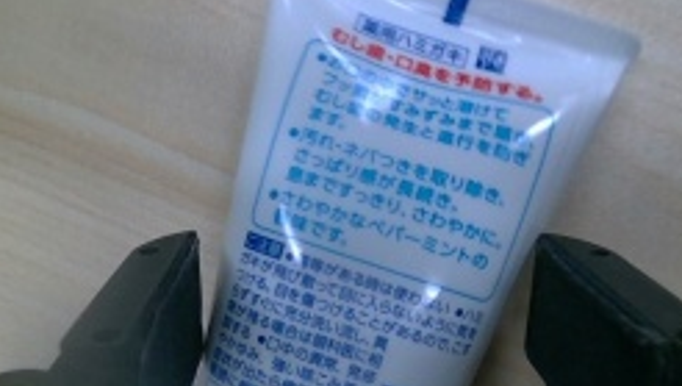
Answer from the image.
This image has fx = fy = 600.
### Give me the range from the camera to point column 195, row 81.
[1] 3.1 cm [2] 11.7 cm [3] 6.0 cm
2

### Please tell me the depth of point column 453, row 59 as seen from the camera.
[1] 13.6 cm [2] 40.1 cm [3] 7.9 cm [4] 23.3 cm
3

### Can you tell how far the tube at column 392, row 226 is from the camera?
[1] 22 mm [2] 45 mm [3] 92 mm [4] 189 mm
3

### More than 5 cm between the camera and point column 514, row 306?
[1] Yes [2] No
1

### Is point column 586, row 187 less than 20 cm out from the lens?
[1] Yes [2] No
1

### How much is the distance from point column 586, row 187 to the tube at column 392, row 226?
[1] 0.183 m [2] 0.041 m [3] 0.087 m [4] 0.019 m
2

